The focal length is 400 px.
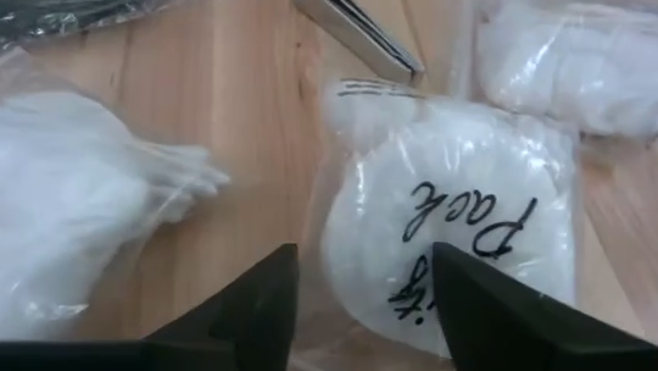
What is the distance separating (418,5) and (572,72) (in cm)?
7.8

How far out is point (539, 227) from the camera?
10.0cm

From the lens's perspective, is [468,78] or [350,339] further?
[468,78]

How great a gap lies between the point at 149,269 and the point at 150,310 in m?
0.012

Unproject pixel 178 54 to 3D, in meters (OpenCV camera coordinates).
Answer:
(-0.060, -0.052, 0.158)

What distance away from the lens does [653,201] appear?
0.146 meters

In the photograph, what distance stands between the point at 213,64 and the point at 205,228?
7.1cm

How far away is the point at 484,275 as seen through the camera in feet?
0.274

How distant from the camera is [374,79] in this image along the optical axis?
6.43 inches

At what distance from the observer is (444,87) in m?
0.164

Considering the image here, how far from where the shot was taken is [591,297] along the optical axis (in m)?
0.124

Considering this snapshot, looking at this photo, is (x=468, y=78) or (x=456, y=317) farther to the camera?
(x=468, y=78)

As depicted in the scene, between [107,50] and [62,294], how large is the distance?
10.6 centimetres

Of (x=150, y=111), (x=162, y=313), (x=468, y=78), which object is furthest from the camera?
(x=468, y=78)

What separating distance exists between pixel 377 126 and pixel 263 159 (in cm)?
4.5

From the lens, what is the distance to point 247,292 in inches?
2.89

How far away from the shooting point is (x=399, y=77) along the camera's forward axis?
161mm

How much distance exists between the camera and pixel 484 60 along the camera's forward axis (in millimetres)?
161

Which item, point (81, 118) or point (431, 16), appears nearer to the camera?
point (81, 118)

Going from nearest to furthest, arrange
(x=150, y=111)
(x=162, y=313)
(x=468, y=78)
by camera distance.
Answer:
1. (x=162, y=313)
2. (x=150, y=111)
3. (x=468, y=78)

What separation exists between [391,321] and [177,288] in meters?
0.061

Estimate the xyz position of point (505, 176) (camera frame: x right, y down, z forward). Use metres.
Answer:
(0.046, -0.002, 0.103)

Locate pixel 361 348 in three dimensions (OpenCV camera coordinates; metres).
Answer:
(0.009, 0.046, 0.109)
